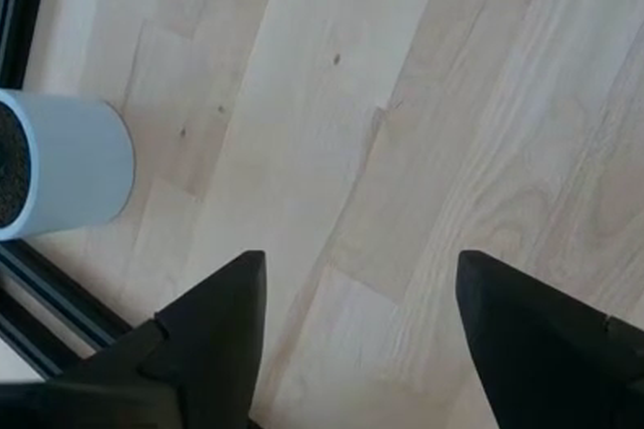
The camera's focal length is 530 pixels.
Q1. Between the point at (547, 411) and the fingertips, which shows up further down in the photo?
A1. the point at (547, 411)

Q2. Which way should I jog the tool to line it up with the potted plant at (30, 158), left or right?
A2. left

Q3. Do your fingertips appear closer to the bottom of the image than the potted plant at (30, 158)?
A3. yes

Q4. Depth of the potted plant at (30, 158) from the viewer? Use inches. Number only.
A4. 12

